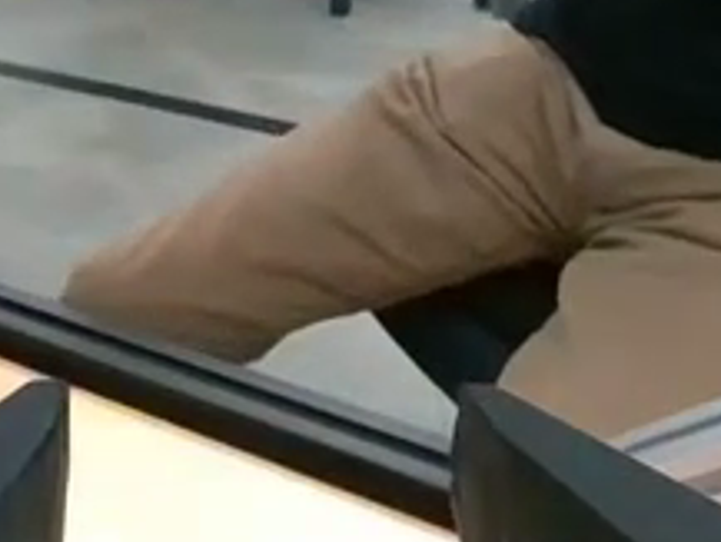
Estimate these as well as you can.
pixel (264, 54) to the seated person at (480, 201) dist:
2.45 m.
measured depth of pixel (264, 54):
2.96 m.
measured depth of the seated person at (480, 201):
0.60 m.
closer to camera (pixel (629, 510) vs pixel (539, 71)):
Pixel (629, 510).
camera depth of pixel (114, 28):
3.10 m.
